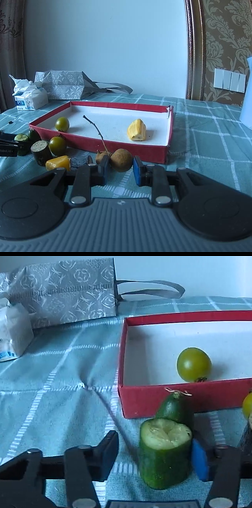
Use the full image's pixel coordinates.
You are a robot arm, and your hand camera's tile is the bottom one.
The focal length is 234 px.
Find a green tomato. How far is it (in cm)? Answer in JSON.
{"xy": [194, 364], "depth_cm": 22.5}
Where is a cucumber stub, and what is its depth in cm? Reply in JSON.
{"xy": [165, 453], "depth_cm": 13.3}
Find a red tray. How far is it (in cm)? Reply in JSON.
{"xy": [246, 391], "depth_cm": 18.9}
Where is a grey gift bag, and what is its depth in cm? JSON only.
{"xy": [65, 293], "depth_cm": 41.3}
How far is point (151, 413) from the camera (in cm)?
19.9
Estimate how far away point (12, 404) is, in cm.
22.8
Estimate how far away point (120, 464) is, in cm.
16.2
